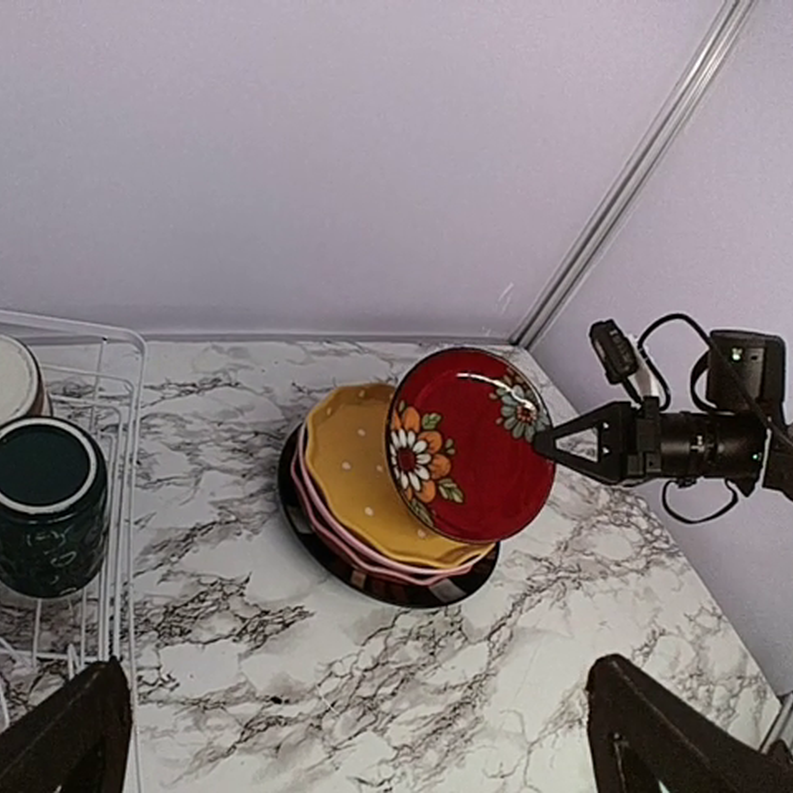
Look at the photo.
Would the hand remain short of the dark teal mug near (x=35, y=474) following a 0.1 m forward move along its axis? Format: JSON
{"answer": true}
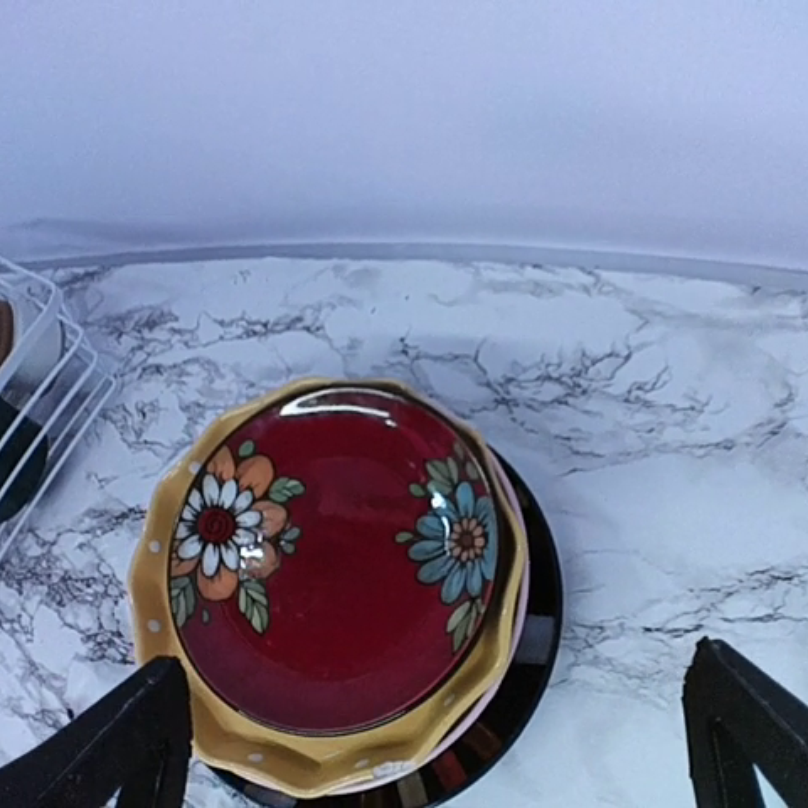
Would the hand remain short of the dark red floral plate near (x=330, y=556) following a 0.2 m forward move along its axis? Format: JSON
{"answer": false}
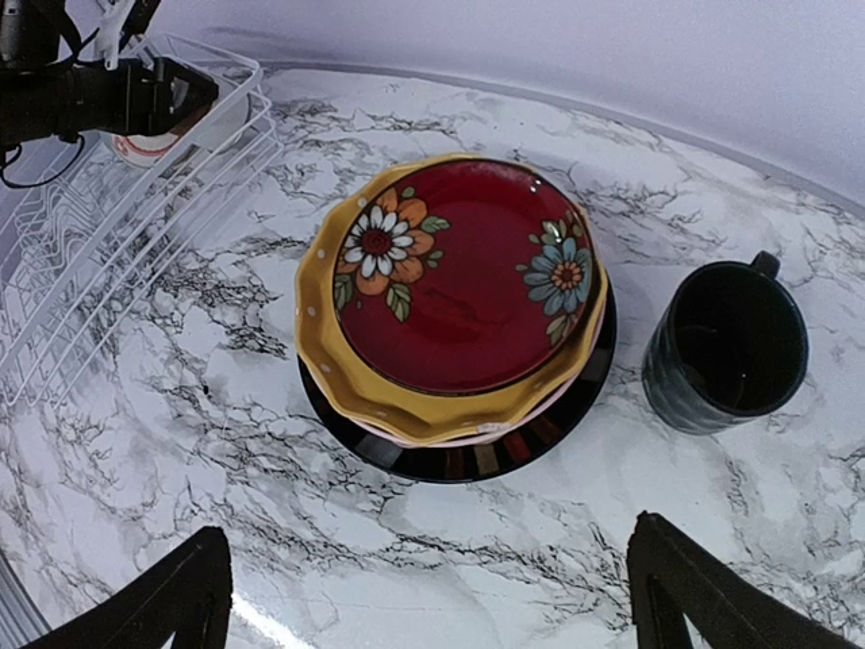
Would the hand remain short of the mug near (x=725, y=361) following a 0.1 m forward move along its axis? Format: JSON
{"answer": true}
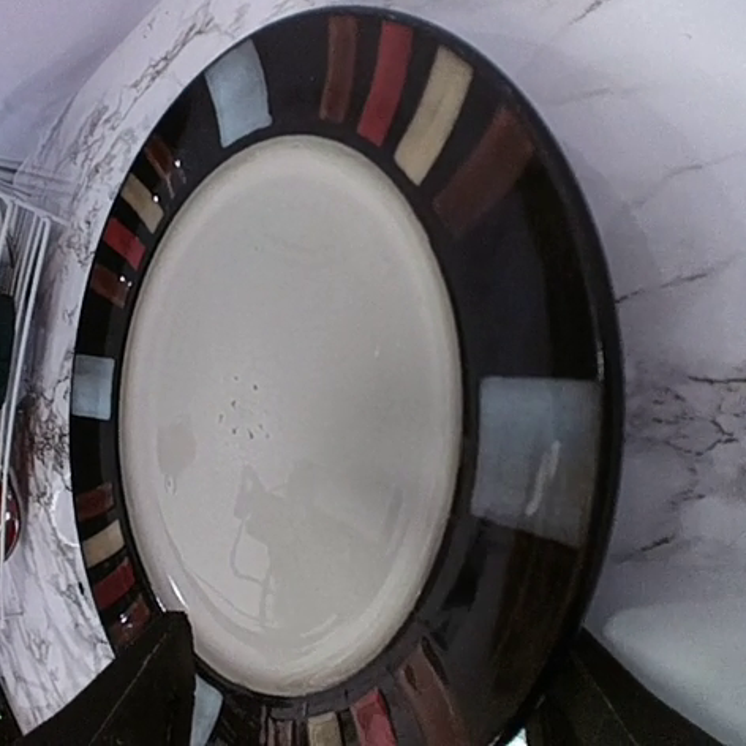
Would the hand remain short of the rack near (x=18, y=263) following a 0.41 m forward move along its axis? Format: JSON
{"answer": false}
